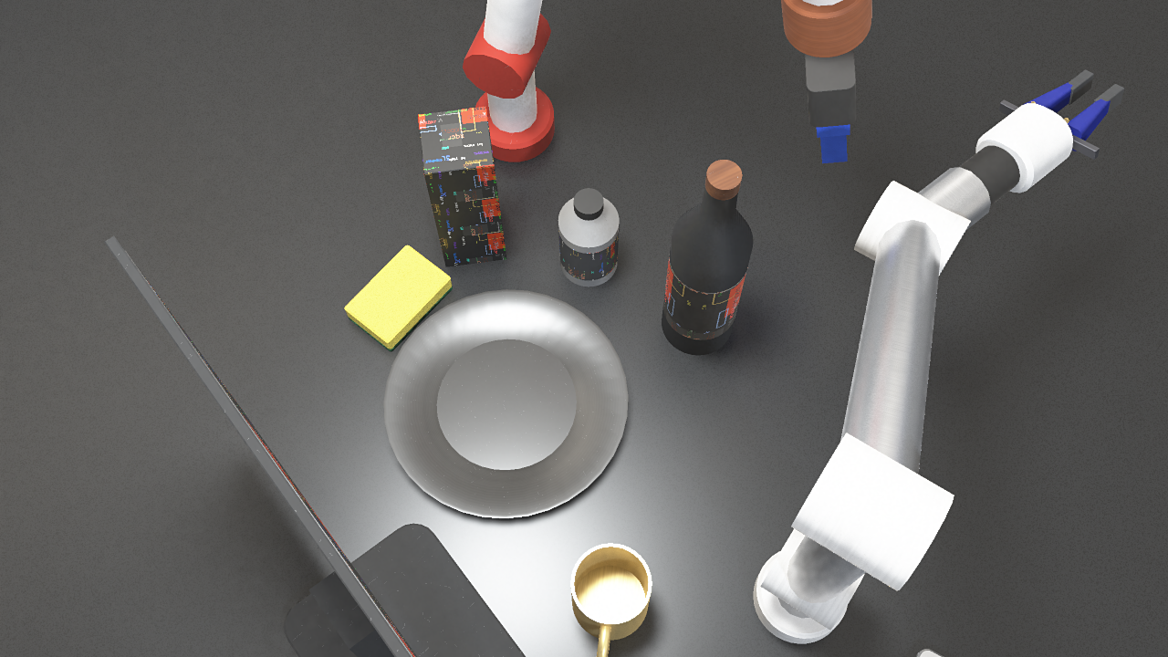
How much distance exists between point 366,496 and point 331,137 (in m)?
0.433

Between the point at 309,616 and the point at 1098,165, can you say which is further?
the point at 1098,165

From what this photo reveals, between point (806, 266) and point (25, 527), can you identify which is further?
point (806, 266)

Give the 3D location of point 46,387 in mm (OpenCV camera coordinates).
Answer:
(-564, 62, 1293)

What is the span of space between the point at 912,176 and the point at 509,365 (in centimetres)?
50.4

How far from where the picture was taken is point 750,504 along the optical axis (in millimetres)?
1236

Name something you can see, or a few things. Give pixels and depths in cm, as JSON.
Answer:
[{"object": "bottle", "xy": [707, 265], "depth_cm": 112.7}, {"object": "plate", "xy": [505, 403], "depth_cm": 127.8}]

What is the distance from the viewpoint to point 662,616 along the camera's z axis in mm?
1191

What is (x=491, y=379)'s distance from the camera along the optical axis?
128.9cm

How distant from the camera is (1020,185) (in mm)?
1073

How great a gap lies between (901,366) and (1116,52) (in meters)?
0.836

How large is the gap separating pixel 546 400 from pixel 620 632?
0.839 feet

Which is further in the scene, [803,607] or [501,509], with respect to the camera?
[501,509]

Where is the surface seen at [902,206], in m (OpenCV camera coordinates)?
(0.261, -0.100, 1.012)

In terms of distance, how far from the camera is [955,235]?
1000 mm

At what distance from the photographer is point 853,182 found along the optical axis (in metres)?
1.389

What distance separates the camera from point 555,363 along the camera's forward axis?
1.296 meters

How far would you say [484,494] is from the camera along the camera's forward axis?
1230 millimetres
